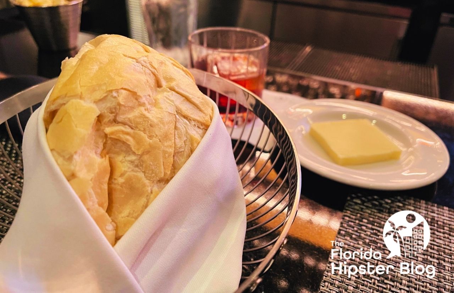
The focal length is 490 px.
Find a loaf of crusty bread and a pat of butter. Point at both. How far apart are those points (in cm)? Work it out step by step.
Loaf of crusty bread: pixel (122, 127), depth ≈ 30.2 cm
Pat of butter: pixel (354, 142), depth ≈ 45.0 cm
Gap in the image plane ≈ 18.3 cm
Depth gap = 45.0 − 30.2 = 14.8 cm
Distance = √(gap in the image plane² + depth gap²) = √(18.3² + 14.8²) = 23.5 cm
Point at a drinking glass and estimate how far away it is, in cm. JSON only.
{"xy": [231, 64], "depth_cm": 48.7}
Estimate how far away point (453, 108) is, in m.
0.533
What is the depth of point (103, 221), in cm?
29.0
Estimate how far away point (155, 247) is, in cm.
29.8
